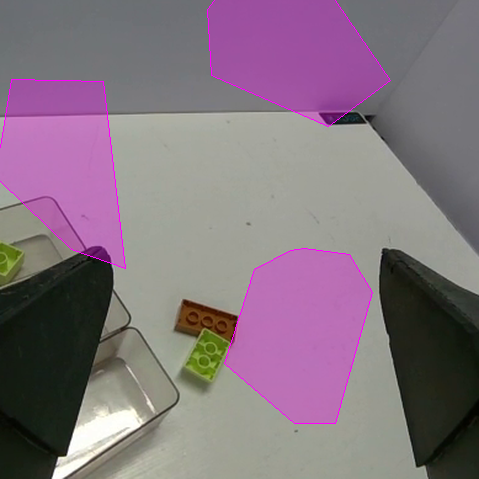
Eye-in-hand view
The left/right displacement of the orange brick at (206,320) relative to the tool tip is 53 mm left.
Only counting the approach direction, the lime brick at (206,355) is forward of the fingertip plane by 103 mm.
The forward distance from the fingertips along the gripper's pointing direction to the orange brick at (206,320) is 148 mm.
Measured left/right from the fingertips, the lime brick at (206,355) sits 48 mm left.
